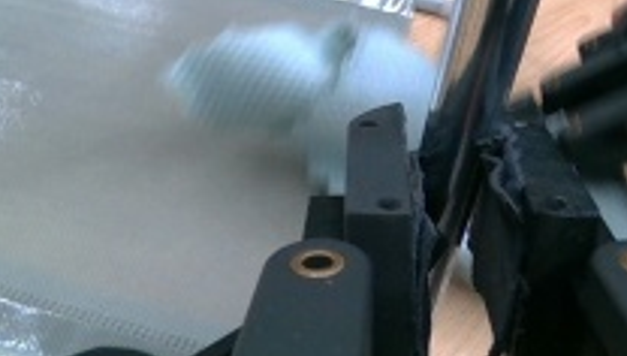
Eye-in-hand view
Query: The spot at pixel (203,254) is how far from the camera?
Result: I'd say 208 mm.
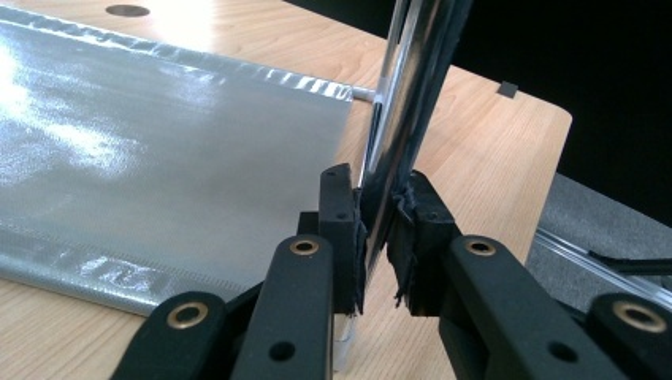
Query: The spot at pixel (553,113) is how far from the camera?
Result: I'd say 410 mm.
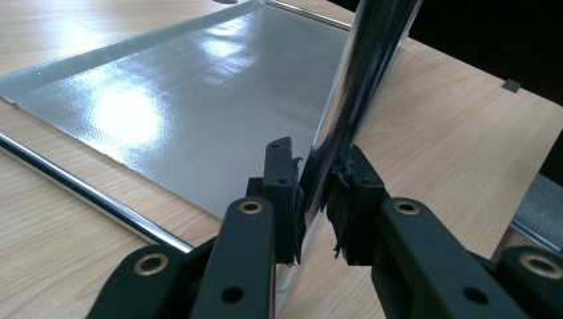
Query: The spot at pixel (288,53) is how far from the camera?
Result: I'd say 382 mm.
